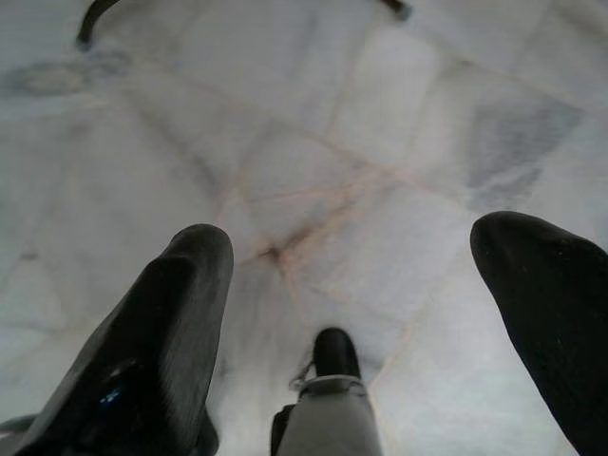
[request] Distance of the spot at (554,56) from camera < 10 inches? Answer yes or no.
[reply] no
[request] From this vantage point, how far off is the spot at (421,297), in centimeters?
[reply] 63.3 centimeters
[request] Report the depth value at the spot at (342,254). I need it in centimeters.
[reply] 65.2 centimeters
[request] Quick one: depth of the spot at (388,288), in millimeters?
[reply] 639 millimeters
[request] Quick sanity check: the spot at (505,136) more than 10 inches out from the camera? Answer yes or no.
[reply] yes
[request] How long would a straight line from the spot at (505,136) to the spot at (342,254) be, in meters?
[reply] 0.352 meters
